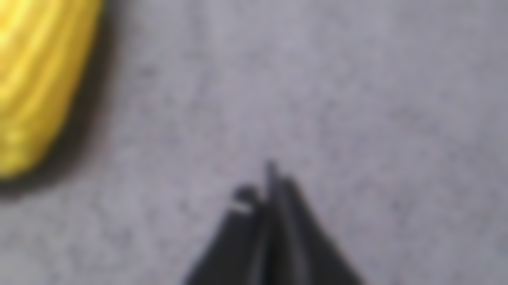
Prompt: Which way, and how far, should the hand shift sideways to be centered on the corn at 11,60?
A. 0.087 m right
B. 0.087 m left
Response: B

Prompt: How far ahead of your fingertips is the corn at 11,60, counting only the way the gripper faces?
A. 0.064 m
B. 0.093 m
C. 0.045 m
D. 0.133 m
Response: B

